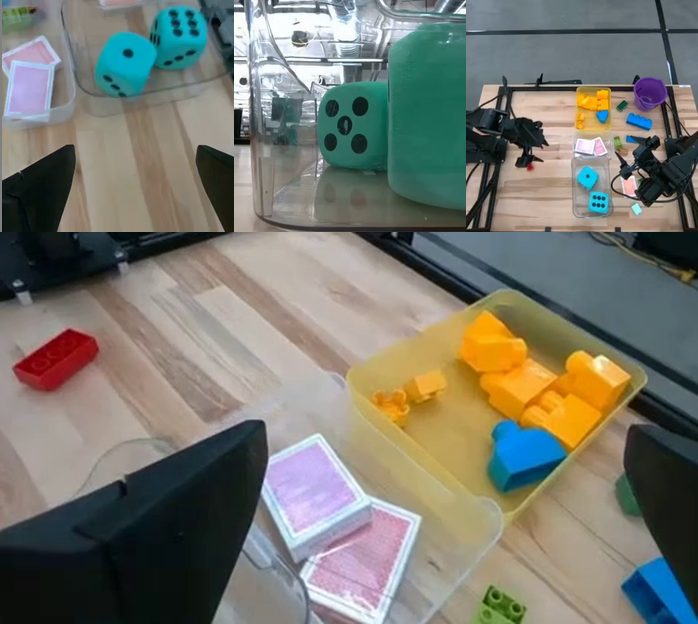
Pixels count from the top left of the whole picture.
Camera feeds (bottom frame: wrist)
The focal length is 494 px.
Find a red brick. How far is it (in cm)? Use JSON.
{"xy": [56, 359], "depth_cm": 46.2}
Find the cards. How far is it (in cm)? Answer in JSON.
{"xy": [314, 491], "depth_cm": 37.8}
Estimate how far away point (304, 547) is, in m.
0.35
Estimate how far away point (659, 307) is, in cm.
238.6
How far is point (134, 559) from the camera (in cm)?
6.3
